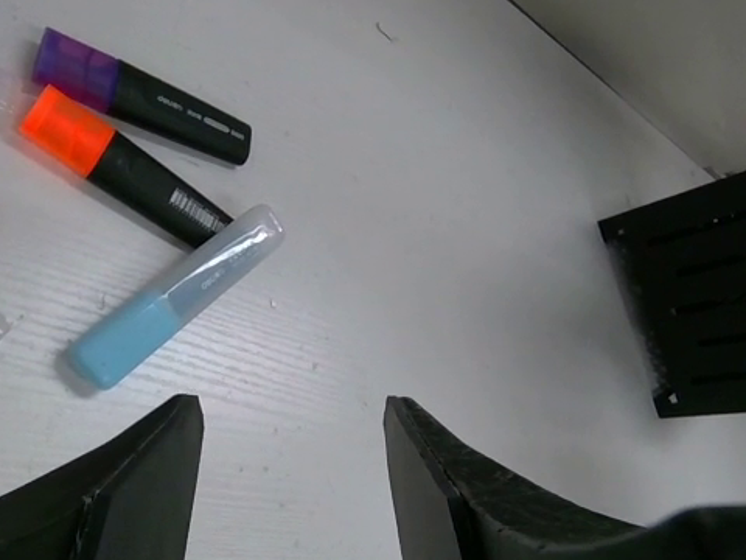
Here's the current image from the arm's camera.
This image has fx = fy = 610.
If the robot was trying to centre the black box at column 709, row 259, did its aim overshoot to the right? no
If you were moving the orange-capped highlighter at column 70, row 131 instead, would you move it right or left, as the camera sees it, to put it dead centre? right
